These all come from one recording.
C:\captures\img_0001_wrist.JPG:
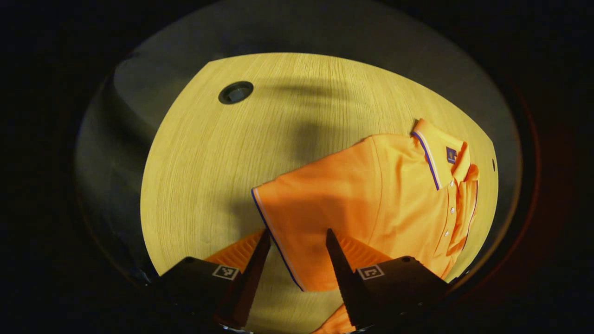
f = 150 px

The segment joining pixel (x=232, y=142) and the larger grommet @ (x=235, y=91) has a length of 111 mm.
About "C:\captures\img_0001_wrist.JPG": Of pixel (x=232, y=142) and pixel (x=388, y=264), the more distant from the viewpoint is pixel (x=232, y=142).
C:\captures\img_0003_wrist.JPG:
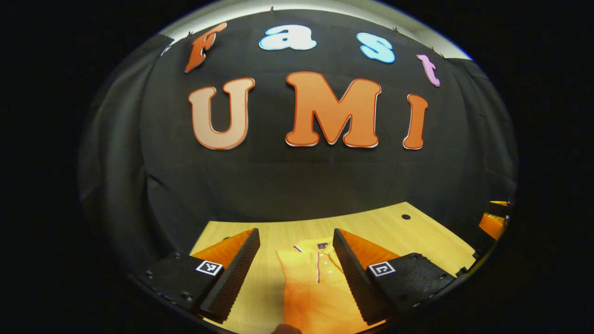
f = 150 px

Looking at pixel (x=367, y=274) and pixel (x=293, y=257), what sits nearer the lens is pixel (x=367, y=274).
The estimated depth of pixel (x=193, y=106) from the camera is 437 mm.
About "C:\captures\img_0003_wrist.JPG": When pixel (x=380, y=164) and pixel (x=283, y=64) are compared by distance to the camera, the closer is pixel (x=283, y=64).
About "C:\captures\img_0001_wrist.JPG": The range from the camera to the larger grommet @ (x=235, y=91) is 199 mm.
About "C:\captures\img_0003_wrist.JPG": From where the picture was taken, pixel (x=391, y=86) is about 477 mm away.
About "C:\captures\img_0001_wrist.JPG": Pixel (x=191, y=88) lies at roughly 204 mm from the camera.
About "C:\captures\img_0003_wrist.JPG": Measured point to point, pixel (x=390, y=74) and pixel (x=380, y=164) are 514 mm apart.
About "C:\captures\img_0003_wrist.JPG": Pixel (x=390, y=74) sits 456 mm from the camera.
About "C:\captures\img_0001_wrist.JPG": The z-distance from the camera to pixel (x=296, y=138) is 171 mm.
